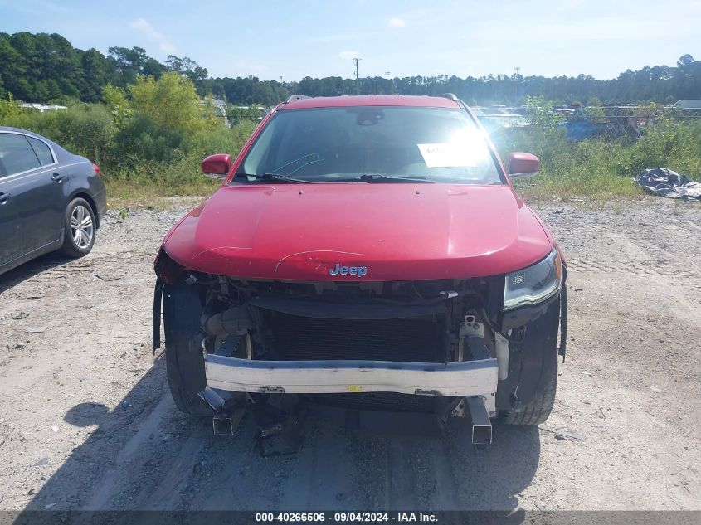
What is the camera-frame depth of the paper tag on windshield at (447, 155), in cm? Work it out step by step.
Edge pixels: (421, 156), (476, 155)
True size parallel to the image plane ≈ 34.7 cm
Apparent size = √((476 − 421)² + (156 − 155)²) = 55 px
Focal length ≈ 550 px
Depth = focal length × true size ÷ apparent size = 550 × 34.7 ÷ 55 = 347.0 cm
